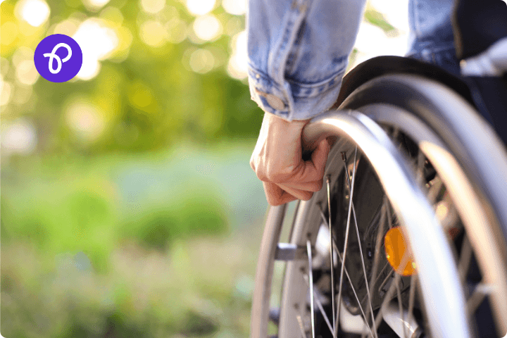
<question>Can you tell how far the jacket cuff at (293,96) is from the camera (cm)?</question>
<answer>approx. 72.0 cm</answer>
